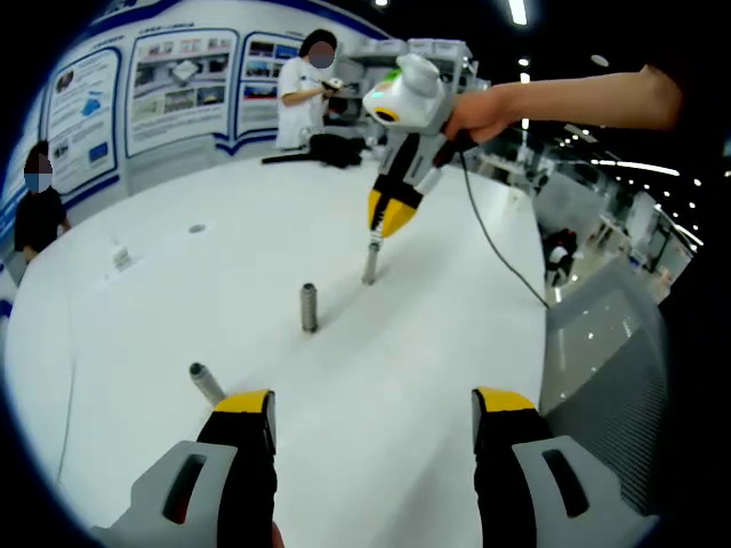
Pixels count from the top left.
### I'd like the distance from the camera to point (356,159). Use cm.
87.8 cm

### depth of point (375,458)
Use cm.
15.1 cm

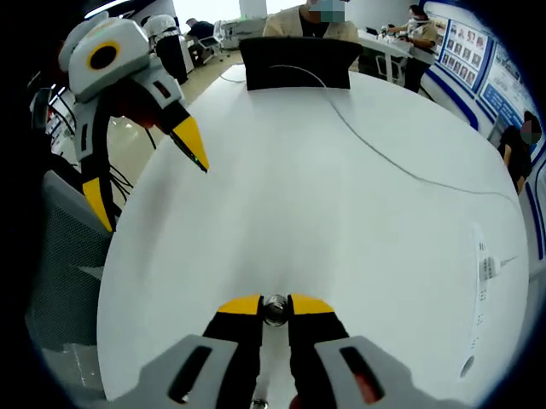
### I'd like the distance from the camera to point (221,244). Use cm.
17.6 cm

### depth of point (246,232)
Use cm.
18.1 cm

